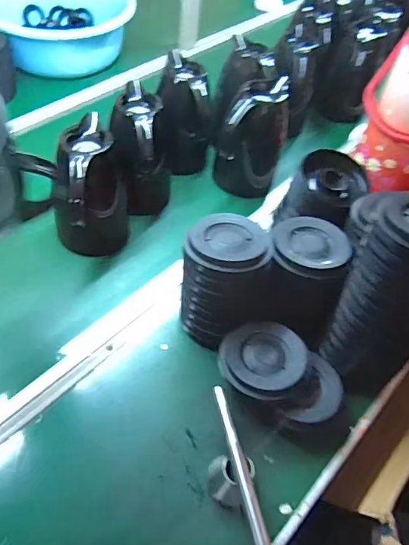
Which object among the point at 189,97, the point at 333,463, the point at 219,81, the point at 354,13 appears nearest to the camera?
the point at 333,463

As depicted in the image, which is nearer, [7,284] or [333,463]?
[333,463]

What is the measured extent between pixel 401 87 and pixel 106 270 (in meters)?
0.62

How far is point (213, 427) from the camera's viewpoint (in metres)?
0.63

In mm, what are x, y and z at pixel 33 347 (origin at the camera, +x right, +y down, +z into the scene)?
(-265, 116, 696)

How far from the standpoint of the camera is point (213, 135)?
984 mm

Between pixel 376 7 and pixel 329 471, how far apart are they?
3.658 ft

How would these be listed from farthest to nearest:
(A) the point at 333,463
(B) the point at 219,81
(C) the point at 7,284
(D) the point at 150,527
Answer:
(B) the point at 219,81 → (C) the point at 7,284 → (A) the point at 333,463 → (D) the point at 150,527

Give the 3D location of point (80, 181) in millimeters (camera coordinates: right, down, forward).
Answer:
(-177, -129, 644)

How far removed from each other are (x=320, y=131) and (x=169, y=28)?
1.633ft

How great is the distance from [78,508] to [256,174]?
65.9 centimetres

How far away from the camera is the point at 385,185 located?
95.7 centimetres

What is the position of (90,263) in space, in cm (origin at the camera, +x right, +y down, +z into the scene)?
(-19.5, -1.5, 77.6)

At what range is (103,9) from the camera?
1277 mm

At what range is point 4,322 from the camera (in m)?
0.68

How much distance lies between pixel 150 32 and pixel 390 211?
37.36 inches

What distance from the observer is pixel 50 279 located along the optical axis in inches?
28.77

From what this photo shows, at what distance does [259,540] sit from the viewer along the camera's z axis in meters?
0.50

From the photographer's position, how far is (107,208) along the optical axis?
74.7 cm

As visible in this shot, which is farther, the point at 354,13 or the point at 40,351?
the point at 354,13

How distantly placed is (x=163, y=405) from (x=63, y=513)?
0.593ft

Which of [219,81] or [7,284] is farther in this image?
[219,81]

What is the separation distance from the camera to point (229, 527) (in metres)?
0.55
